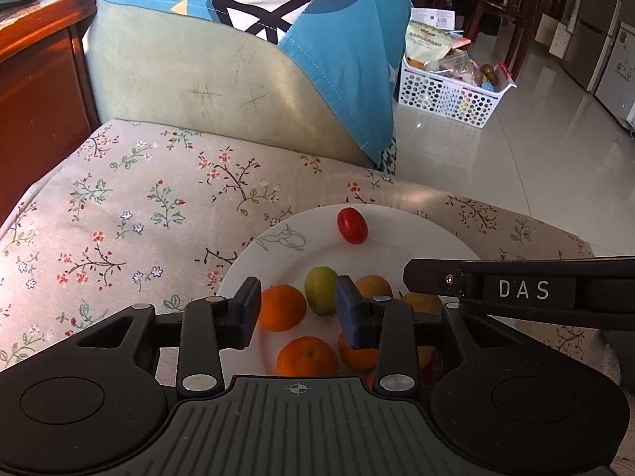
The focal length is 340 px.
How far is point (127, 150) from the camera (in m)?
0.305
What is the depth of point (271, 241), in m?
0.234
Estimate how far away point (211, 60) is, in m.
0.275
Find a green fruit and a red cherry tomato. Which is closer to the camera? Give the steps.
Green fruit: at (322, 290), depth ≈ 20.0 cm
Red cherry tomato: at (351, 225), depth ≈ 24.1 cm
Compare the depths: 20.0 < 24.1
Closer to the camera: green fruit
